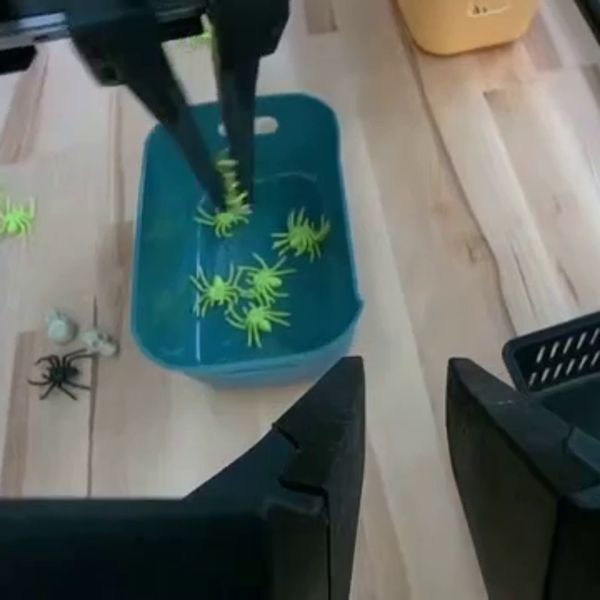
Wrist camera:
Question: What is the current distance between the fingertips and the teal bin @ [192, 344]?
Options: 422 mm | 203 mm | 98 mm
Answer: 203 mm

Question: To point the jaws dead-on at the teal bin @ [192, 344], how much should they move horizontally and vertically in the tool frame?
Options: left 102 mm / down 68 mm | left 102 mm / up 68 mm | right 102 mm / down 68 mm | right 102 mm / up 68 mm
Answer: left 102 mm / down 68 mm

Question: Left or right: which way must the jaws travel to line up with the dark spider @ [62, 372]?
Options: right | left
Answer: left

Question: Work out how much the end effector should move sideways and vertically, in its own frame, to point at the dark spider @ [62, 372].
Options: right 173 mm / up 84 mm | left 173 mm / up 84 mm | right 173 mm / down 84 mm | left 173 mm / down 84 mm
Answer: left 173 mm / down 84 mm

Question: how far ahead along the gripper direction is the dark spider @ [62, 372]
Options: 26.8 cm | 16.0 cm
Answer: 16.0 cm

